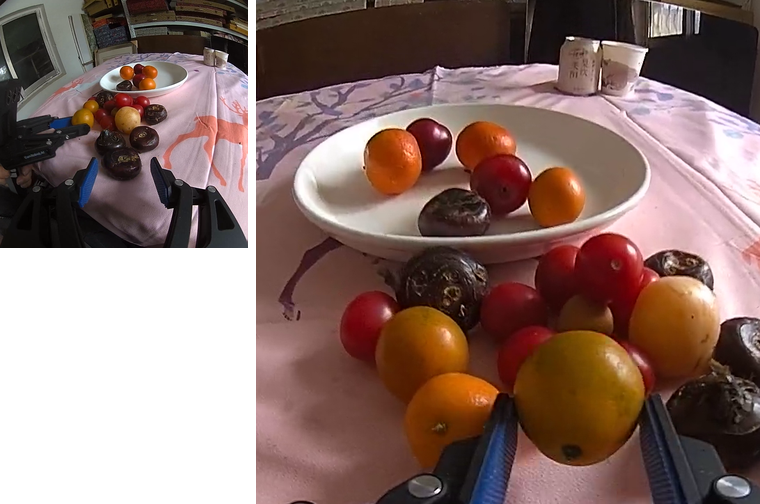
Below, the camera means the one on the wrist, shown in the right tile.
[request] I'd like to know which is nearer the camera: the surface at 373,272 or the can at pixel 578,66.
[reply] The surface at 373,272.
[request] I'd like to know which is nearer the camera: the surface at 553,193 or the paper cup at pixel 622,67.
[reply] The surface at 553,193.
[request] I'd like to know which is nearer the camera: the surface at 643,168 or the surface at 575,32.
[reply] The surface at 643,168.
